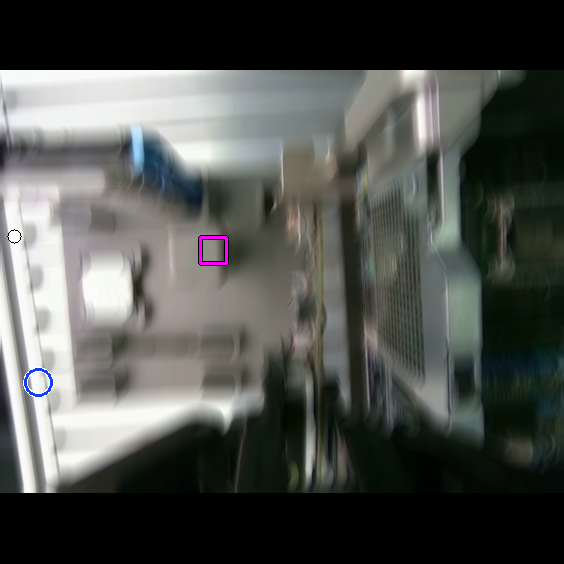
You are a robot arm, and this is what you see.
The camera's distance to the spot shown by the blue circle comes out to 333 millimeters.
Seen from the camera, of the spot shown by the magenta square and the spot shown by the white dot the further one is the spot shown by the white dot.
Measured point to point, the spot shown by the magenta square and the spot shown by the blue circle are 277 millimeters apart.
